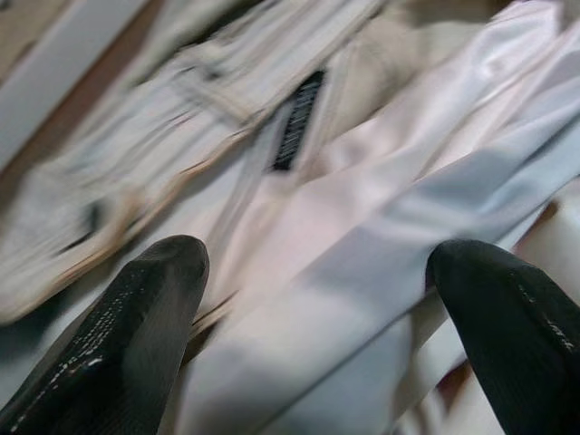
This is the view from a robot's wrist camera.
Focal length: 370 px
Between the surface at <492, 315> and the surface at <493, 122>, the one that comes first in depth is the surface at <492, 315>.
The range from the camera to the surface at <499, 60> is 5.5 inches.
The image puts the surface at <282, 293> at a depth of 4.0 inches.
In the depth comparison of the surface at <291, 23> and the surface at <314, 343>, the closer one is the surface at <314, 343>.
